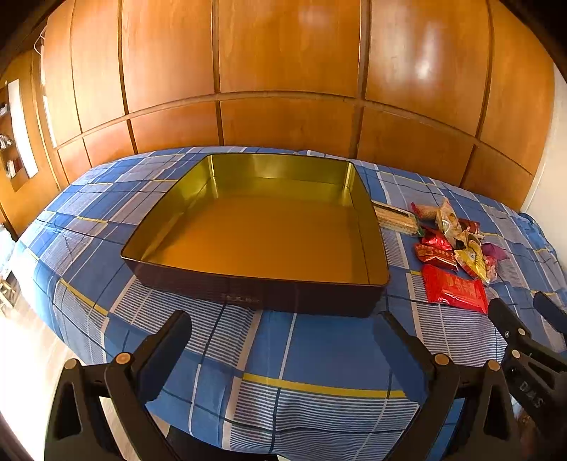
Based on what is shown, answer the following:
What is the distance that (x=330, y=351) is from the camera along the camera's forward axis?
0.18 metres

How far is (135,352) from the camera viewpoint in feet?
0.21

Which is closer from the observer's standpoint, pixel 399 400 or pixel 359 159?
pixel 399 400

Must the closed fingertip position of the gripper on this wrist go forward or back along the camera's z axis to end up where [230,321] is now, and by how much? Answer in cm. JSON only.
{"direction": "forward", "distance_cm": 6.9}

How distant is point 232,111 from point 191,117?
140mm

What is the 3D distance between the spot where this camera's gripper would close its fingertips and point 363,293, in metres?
0.08

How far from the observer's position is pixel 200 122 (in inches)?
21.52

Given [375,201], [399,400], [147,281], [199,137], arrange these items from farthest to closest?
[199,137] > [375,201] > [147,281] > [399,400]

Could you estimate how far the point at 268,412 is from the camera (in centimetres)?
14.2

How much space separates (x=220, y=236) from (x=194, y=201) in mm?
111

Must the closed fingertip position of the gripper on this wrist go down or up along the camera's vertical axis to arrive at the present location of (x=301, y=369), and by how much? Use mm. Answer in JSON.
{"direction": "down", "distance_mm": 70}

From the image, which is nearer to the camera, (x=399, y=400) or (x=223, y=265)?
(x=399, y=400)

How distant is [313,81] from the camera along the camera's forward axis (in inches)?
16.77

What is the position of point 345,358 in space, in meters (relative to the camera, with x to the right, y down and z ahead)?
(0.057, 0.099, 0.171)

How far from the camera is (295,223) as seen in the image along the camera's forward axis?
31.0 cm

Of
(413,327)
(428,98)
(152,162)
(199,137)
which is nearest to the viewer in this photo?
(413,327)

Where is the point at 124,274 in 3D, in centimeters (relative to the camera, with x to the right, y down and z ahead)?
(-21.2, 3.7, 23.7)

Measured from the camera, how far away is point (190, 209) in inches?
13.20

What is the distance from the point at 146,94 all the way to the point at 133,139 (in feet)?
0.62

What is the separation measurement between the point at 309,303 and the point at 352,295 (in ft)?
0.13

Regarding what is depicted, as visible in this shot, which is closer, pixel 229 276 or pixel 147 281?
pixel 229 276

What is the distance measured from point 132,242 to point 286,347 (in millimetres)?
205

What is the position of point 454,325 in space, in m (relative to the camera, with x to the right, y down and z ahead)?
(0.204, 0.093, 0.185)

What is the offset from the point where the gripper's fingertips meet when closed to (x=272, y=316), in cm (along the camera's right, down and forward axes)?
(-0.9, 3.3, 7.5)

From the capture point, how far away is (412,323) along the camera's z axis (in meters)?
0.19

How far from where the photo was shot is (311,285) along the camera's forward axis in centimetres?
17.1

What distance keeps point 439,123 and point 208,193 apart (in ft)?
2.02
